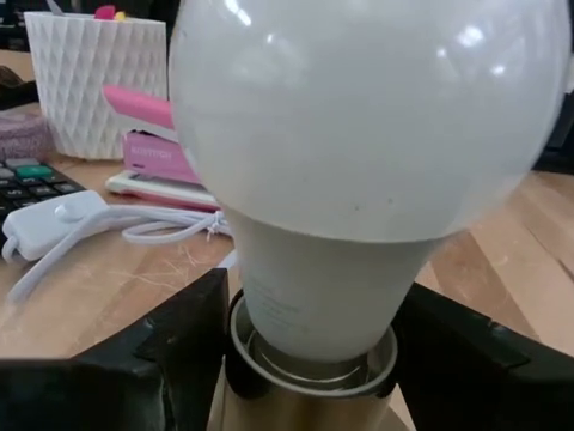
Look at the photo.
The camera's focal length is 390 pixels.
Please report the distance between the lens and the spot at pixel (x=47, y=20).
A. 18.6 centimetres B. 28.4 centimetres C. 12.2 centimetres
B
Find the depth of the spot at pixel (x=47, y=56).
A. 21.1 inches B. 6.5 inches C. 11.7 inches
C
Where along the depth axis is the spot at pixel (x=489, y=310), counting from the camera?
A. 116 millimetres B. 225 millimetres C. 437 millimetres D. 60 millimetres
B
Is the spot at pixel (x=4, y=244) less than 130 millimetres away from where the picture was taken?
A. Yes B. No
B
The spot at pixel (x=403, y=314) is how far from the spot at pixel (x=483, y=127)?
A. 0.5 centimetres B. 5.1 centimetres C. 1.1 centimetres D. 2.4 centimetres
B
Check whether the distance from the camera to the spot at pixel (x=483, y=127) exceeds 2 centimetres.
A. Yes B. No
A
